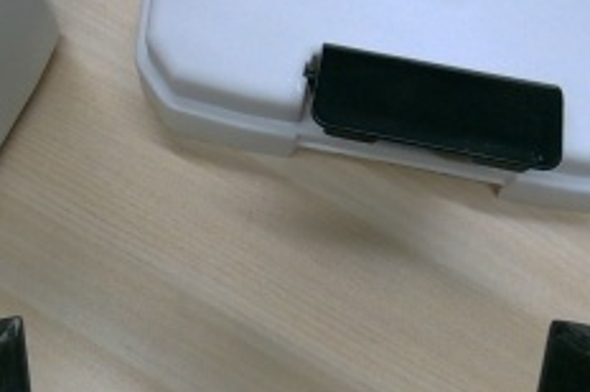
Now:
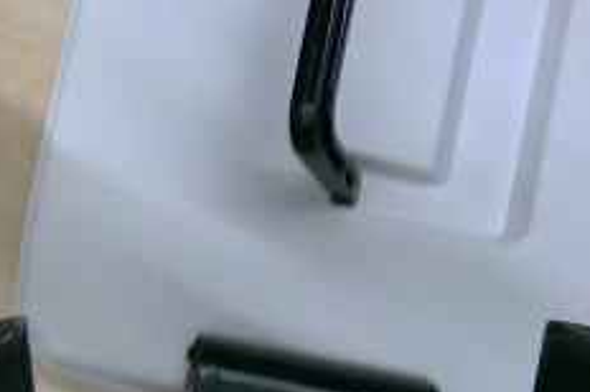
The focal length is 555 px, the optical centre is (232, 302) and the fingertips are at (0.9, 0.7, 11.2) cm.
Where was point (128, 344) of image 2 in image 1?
[248, 61]
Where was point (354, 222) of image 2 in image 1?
out of view
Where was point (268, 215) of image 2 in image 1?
out of view
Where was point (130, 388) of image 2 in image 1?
[246, 116]
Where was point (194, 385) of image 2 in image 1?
[315, 87]
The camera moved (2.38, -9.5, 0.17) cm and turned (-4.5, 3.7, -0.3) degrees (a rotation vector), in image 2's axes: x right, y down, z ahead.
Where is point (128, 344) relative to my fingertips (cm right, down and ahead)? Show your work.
In image 1: (248, 61)
Lens distortion: small
With the camera's turn undone = (248, 61) rotated by (4.5, -3.7, 0.3) degrees = (213, 7)
Disparity in y = 7 - 344 = -337 px
Pixels from centre = 7 - 302 = -295 px
Depth = (focal length * move down - pixels from centre * move ahead) / disparity = (555 * (-9.5) - (-295) * 0.17) / (-337) = (-5272.5 - (-50.15)) / (-337) = -5222.35 / (-337) = 15.5 cm
Right of the camera = (x - centre x) * depth / focal length = (128 - 232) * 15.5 / 555 = -2.9 cm
Down from the camera = (y - centre y) * depth / focal length = (344 - 302) * 15.5 / 555 = 1.2 cm
Offset = (right, down, depth) - fingertips = (-2.9, 1.2, 15.5) - (0.9, 0.7, 11.2) = (-3.8, 0.5, 4.3) cm
Between the fingers? no
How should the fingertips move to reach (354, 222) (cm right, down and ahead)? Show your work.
In image 1: out of view, so can't triangulate
Depth ≈ 15.8 cm
Right of the camera = (x - centre x) * depth / focal length = (354 - 232) * 15.8 / 555 = 3.5 cm
Down from the camera = (y - centre y) * depth / focal length = (222 - 302) * 15.8 / 555 = -2.3 cm
Offset = (right, down, depth) - fingertips = (3.5, -2.3, 15.8) - (0.9, 0.7, 11.2) = (2.6, -3.0, 4.6) cm
Between the fingers? no
